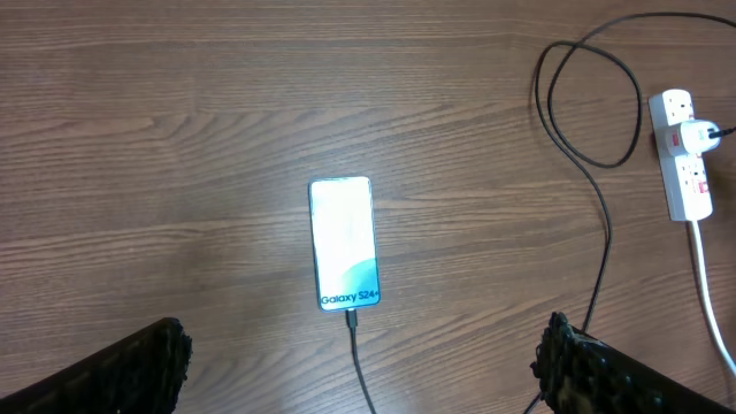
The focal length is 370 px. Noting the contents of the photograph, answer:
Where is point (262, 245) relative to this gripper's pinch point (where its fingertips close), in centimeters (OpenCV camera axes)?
(-12.3, 1.1, 34.3)

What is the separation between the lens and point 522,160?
0.53 meters

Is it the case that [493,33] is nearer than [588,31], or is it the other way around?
[493,33]

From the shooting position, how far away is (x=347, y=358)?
0.45 meters

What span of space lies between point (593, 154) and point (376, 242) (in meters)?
0.37

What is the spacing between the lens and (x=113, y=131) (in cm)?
40.8

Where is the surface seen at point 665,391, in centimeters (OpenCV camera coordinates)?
(4.9, 3.0, 6.1)

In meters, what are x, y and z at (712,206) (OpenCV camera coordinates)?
(0.570, -0.002, 0.614)

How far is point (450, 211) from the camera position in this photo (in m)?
0.50

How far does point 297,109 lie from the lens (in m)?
0.46

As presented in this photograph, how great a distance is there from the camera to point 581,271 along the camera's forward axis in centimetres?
54.2

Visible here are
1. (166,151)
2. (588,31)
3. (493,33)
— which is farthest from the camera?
(588,31)

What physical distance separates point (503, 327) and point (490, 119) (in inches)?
11.31

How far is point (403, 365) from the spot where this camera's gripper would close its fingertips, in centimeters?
41.0

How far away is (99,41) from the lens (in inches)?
16.19

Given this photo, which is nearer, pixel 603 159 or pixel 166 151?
pixel 166 151

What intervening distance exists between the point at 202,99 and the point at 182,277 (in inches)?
8.09

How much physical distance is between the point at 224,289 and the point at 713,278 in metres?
0.75

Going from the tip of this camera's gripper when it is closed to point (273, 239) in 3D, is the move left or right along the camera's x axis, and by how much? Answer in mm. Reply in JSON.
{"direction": "left", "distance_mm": 112}

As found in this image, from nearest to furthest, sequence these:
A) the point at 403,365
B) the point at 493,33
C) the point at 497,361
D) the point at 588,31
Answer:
the point at 403,365, the point at 497,361, the point at 493,33, the point at 588,31

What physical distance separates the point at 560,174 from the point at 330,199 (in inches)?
13.48

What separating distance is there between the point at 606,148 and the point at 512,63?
0.653 ft

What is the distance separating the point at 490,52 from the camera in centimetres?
53.2

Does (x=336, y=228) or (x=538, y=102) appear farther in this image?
(x=538, y=102)

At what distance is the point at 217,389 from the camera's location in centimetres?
41.5

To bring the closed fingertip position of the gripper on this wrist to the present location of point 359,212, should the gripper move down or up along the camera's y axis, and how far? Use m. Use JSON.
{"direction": "up", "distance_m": 0.028}

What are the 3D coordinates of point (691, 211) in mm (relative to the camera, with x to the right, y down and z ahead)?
(497, 5, 570)
